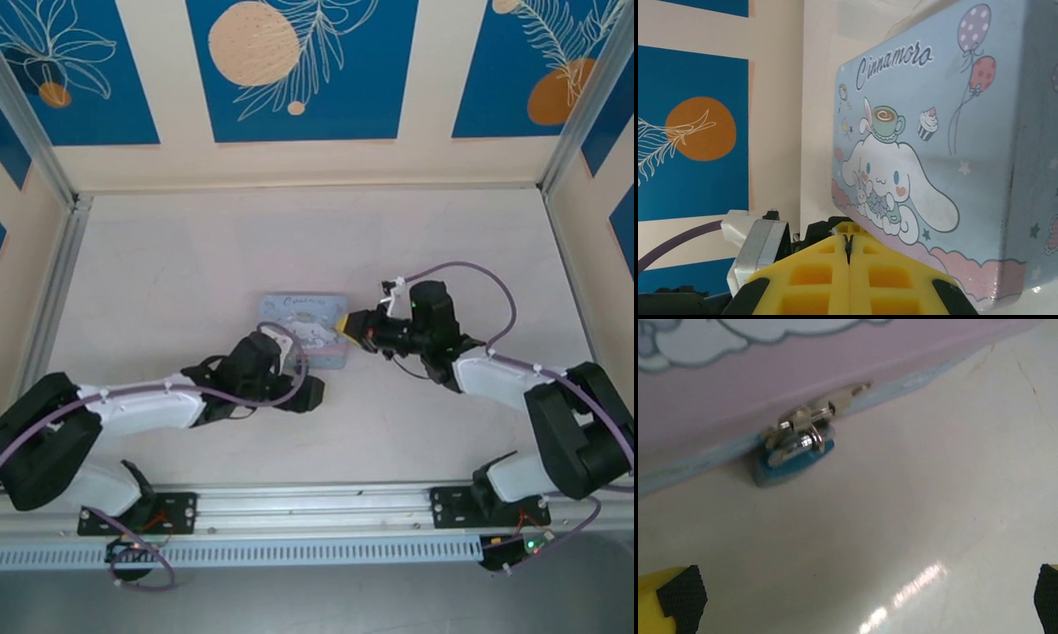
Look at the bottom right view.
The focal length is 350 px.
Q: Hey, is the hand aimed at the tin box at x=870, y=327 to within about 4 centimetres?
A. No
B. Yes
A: A
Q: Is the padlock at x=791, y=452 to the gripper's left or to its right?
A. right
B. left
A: B
